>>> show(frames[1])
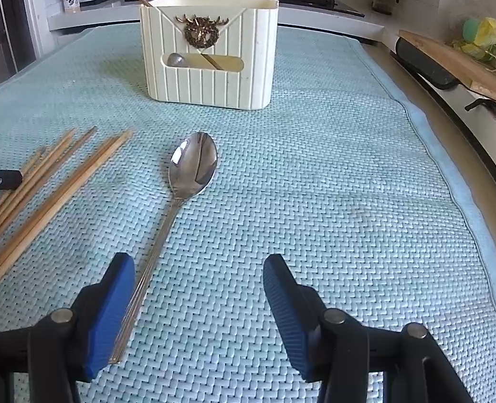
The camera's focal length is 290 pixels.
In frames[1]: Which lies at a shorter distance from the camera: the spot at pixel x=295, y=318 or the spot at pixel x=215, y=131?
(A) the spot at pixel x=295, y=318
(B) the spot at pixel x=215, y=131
(A) the spot at pixel x=295, y=318
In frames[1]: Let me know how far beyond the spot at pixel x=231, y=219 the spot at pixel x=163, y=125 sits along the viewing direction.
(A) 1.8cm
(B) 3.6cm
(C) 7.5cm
(C) 7.5cm
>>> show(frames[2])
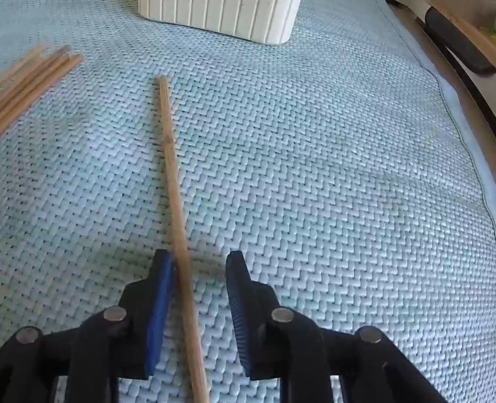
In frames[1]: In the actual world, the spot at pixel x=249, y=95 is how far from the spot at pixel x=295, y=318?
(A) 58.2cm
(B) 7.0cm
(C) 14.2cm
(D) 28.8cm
(D) 28.8cm
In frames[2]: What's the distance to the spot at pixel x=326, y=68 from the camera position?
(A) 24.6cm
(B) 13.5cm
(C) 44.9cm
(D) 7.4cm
(A) 24.6cm
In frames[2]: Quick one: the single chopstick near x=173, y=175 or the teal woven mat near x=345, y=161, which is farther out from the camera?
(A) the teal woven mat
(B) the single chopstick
(A) the teal woven mat
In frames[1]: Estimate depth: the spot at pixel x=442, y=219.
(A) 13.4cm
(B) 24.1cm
(B) 24.1cm
